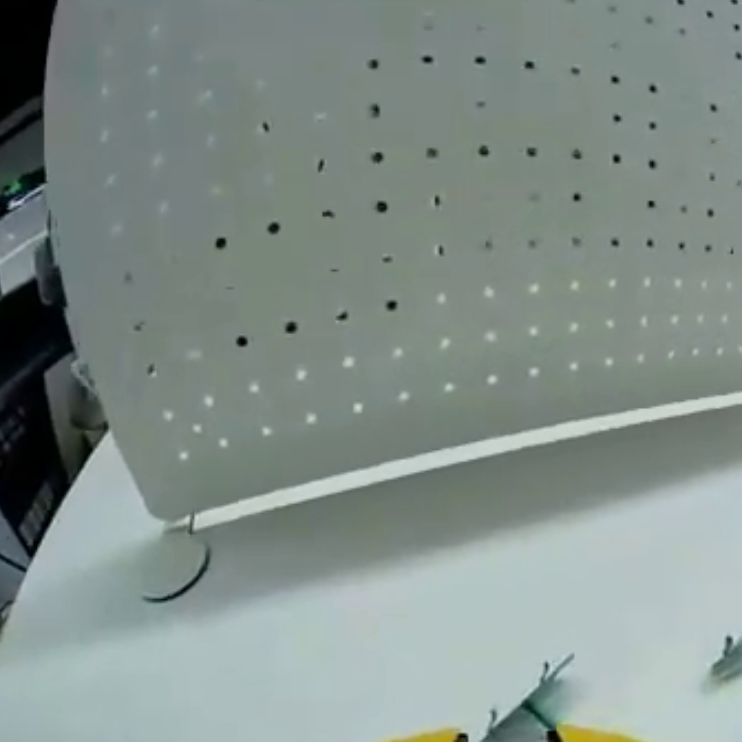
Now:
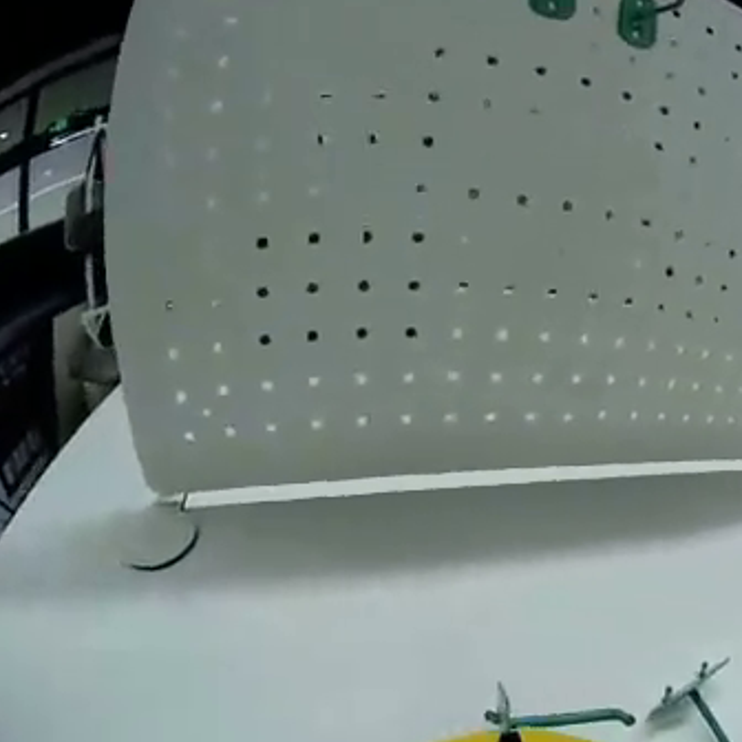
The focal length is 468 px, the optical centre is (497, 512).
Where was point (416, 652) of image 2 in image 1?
[451, 639]
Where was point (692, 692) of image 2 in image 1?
out of view
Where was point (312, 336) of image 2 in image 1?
[291, 328]
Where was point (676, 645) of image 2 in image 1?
[727, 589]
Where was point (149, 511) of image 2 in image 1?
[159, 540]
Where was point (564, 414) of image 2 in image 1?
[569, 365]
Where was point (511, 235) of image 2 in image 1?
[479, 189]
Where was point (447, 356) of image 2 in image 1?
[435, 324]
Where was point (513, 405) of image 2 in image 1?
[513, 363]
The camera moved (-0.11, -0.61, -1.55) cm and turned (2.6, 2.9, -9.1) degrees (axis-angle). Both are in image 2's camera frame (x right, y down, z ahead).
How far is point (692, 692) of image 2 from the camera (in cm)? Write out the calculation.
Same point in image 1: out of view, so can't triangulate
Depth by eye ≈ 18.2 cm
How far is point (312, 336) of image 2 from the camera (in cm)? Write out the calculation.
Same point in image 1: (291, 328)
Lens distortion: too large to triangulate
Depth by eye ≈ 21.7 cm
